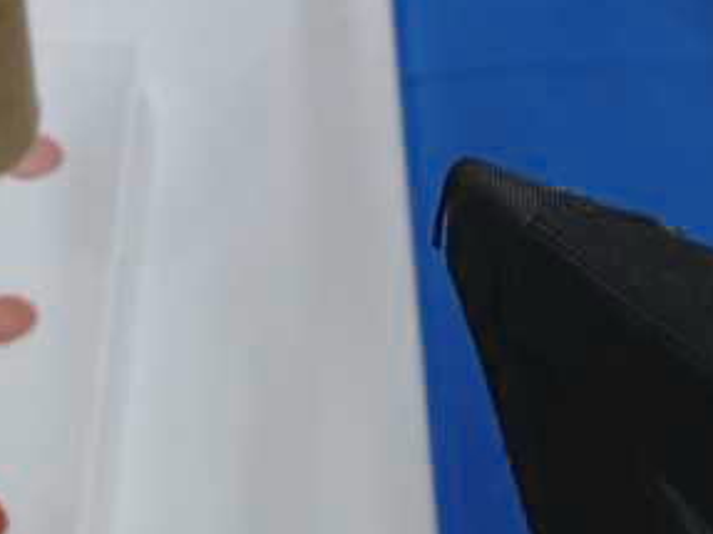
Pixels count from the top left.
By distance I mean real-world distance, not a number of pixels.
Kindly provide the distance between pixel column 217, row 495 and pixel column 356, row 264. Tell me briefly.
0.081 metres
Which would the camera see as farther away: pixel column 517, row 160 or pixel column 217, row 495? Answer in a sentence.
Pixel column 517, row 160 is further away.
Let me know the depth of pixel column 356, row 264. Tell me briefly.
Depth: 0.433 metres.
Distance of pixel column 289, row 525 relative to pixel column 465, row 207? Tell me briefly.
~0.232 metres
Which one is less deep in the scene, pixel column 289, row 525 or pixel column 517, row 98? Answer in a sentence.
Pretty sure it's pixel column 289, row 525.
Between pixel column 103, row 296 and pixel column 465, row 207, what's closest to the camera? Answer in a sentence.
That would be pixel column 465, row 207.
Distance between pixel column 103, row 296 and pixel column 517, row 160 please
Tell me briefly.
Somewhere around 0.131 metres.
